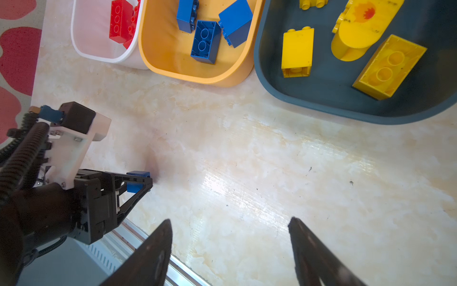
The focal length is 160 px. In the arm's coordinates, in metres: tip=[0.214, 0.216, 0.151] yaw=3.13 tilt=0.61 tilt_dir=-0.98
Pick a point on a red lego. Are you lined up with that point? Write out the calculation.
Red lego: pixel (121, 12)
Going straight down, the gripper lands at: (265, 177)
Gap right in the image ≈ -0.249 m
Gap up in the image ≈ 0.265 m
Image right, in the arm's axes = (cos(yaw), sin(yaw)) = (cos(3.13), sin(3.13)) = (-1.000, 0.012)
Image up, in the arm's axes = (-sin(yaw), cos(yaw)) = (-0.012, -1.000)
Move = gap right × image right + gap up × image up = -0.249 × (-1.000, 0.012) + 0.265 × (-0.012, -1.000) = (0.246, -0.268) m
Target = tip + move = (0.214, 0.216) + (0.246, -0.268) = (0.460, -0.052) m
Distance to move = √(0.246² + (-0.268)²) = 0.364 m
Lined up (within 0.02 m)? 0.364 ≥ 0.02, so no
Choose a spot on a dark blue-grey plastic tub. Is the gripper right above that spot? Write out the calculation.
Dark blue-grey plastic tub: pixel (308, 92)
Going straight down, the gripper lands at: (265, 177)
Gap right in the image ≈ 0.055 m
Gap up in the image ≈ 0.105 m
Image right, in the arm's axes = (cos(yaw), sin(yaw)) = (cos(3.13), sin(3.13)) = (-1.000, 0.012)
Image up, in the arm's axes = (-sin(yaw), cos(yaw)) = (-0.012, -1.000)
Move = gap right × image right + gap up × image up = 0.055 × (-1.000, 0.012) + 0.105 × (-0.012, -1.000) = (-0.056, -0.104) m
Target = tip + move = (0.214, 0.216) + (-0.056, -0.104) = (0.158, 0.112) m
Distance to move = √((-0.056)² + (-0.104)²) = 0.118 m
Lined up (within 0.02 m)? 0.118 ≥ 0.02, so no
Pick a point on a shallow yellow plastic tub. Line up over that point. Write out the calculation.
Shallow yellow plastic tub: pixel (165, 44)
Going straight down, the gripper lands at: (265, 177)
Gap right in the image ≈ -0.150 m
Gap up in the image ≈ 0.192 m
Image right, in the arm's axes = (cos(yaw), sin(yaw)) = (cos(3.13), sin(3.13)) = (-1.000, 0.012)
Image up, in the arm's axes = (-sin(yaw), cos(yaw)) = (-0.012, -1.000)
Move = gap right × image right + gap up × image up = -0.150 × (-1.000, 0.012) + 0.192 × (-0.012, -1.000) = (0.148, -0.194) m
Target = tip + move = (0.214, 0.216) + (0.148, -0.194) = (0.362, 0.022) m
Distance to move = √(0.148² + (-0.194)²) = 0.244 m
Lined up before the move (within 0.02 m)? 0.244 ≥ 0.02, so no
